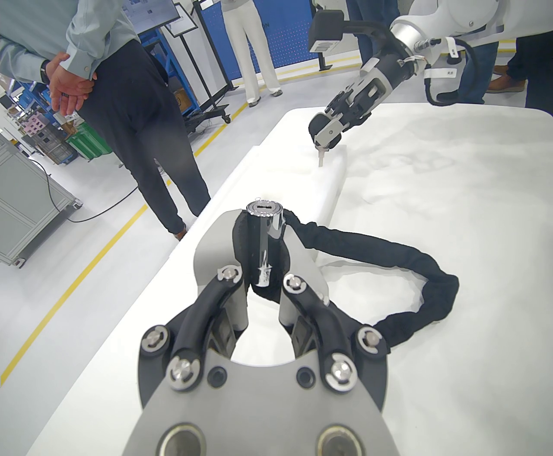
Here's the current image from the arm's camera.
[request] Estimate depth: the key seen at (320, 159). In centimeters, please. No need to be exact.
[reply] About 36 cm.
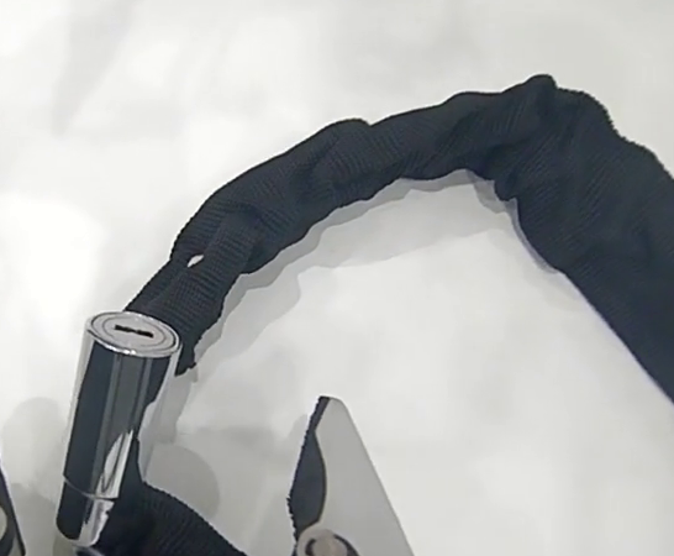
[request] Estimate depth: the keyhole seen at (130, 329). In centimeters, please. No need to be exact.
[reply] About 11 cm.
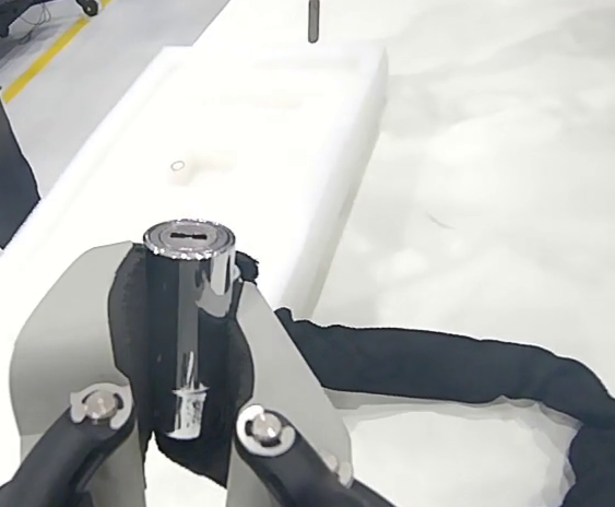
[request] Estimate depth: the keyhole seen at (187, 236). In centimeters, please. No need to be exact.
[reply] About 12 cm.
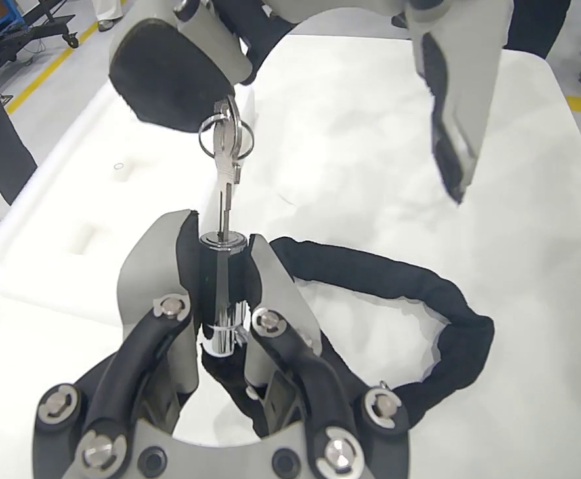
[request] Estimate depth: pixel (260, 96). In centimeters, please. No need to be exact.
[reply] About 43 cm.
